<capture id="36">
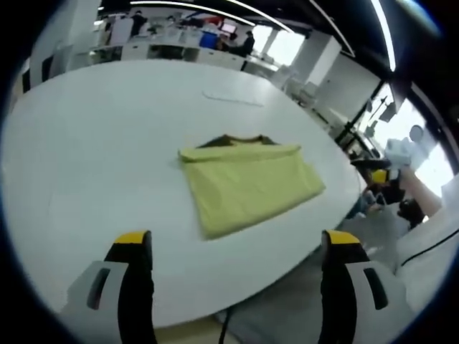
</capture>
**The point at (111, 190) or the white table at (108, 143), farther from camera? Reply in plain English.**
Between the point at (111, 190) and the white table at (108, 143), the greater distance from the camera belongs to the white table at (108, 143).

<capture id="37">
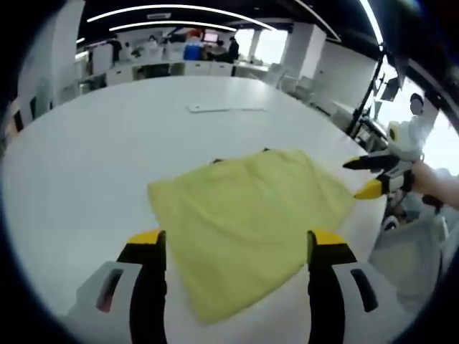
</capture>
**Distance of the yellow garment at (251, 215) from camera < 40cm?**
Yes

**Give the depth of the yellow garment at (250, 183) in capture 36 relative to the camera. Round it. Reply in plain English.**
The yellow garment at (250, 183) in capture 36 sits 31cm from the camera.

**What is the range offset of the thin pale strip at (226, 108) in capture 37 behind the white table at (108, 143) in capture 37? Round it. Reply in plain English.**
With the white table at (108, 143) in capture 37 set to zero depth, the thin pale strip at (226, 108) in capture 37 sits at 23cm.

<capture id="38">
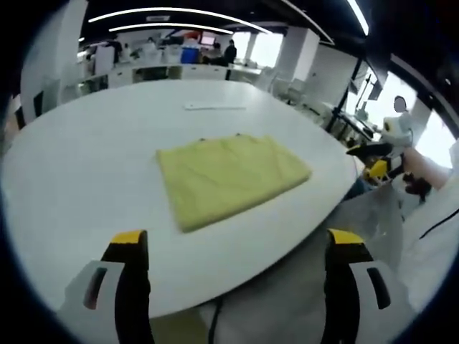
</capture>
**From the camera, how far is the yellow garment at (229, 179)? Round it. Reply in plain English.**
Looking through the camera, the yellow garment at (229, 179) is about 32cm away.

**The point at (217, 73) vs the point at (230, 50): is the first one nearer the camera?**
Yes

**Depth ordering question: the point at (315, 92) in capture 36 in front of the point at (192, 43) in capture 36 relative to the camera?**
No

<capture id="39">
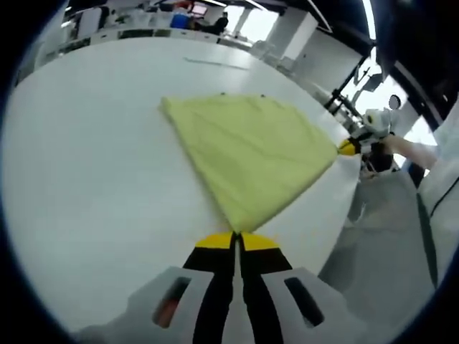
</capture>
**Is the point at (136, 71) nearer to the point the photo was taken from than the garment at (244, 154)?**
No

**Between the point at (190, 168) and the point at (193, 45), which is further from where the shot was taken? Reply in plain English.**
Given the point at (193, 45) and the point at (190, 168), the farther one from the lens is the point at (193, 45).

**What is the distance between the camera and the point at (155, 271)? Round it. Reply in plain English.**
The distance between the lens and the point at (155, 271) is 8cm.

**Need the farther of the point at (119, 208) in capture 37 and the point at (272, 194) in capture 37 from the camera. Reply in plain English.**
From the camera's viewpoint, the farther of the point at (119, 208) in capture 37 and the point at (272, 194) in capture 37 is the point at (272, 194) in capture 37.

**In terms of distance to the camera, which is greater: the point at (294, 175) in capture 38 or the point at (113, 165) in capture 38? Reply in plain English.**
Between the point at (294, 175) in capture 38 and the point at (113, 165) in capture 38, the more distant from the lens is the point at (294, 175) in capture 38.

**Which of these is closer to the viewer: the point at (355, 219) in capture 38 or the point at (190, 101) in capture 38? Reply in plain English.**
Of the point at (355, 219) in capture 38 and the point at (190, 101) in capture 38, the lower depth value goes to the point at (355, 219) in capture 38.

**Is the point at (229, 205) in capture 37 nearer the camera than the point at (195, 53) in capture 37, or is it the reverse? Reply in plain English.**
Between the point at (229, 205) in capture 37 and the point at (195, 53) in capture 37, the one that comes first in depth is the point at (229, 205) in capture 37.

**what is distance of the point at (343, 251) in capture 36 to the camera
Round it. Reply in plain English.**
The depth of the point at (343, 251) in capture 36 is 7cm.

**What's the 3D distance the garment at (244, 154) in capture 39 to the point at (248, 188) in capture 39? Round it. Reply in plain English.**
Straight-line distance, the garment at (244, 154) in capture 39 to the point at (248, 188) in capture 39: 5cm.

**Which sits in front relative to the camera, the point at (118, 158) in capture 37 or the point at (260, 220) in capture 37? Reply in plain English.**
Of the point at (118, 158) in capture 37 and the point at (260, 220) in capture 37, nearest the camera position is the point at (260, 220) in capture 37.

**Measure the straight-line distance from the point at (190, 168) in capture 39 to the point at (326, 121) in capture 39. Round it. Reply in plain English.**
Measured point to point, the point at (190, 168) in capture 39 and the point at (326, 121) in capture 39 are 61cm apart.

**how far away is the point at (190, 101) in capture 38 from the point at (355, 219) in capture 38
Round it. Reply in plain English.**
The actual distance between the point at (355, 219) in capture 38 and the point at (190, 101) in capture 38 is close to 75cm.

